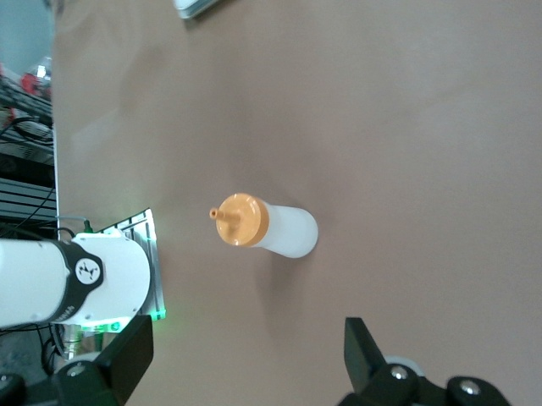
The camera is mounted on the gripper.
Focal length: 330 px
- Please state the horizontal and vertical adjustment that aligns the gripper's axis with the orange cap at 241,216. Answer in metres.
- It's 0.019 m to the left and 0.029 m up.
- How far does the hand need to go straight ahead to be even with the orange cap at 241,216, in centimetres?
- The orange cap at 241,216: 16.6 cm.
